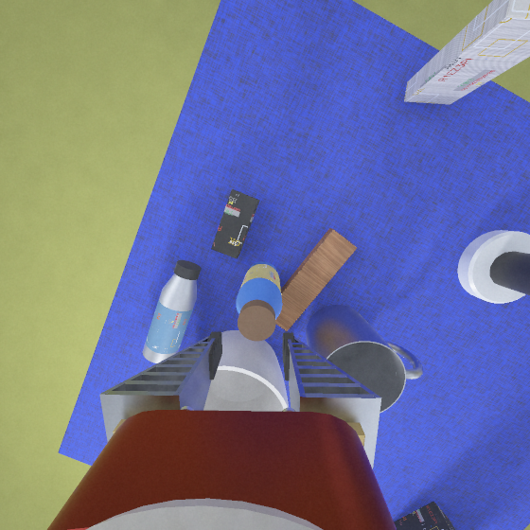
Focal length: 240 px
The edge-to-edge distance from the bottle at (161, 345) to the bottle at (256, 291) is 5.5 cm.
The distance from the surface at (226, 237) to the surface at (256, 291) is 9.5 cm.
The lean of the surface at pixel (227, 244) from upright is 90°.
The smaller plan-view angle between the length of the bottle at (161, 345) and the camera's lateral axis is 68°.
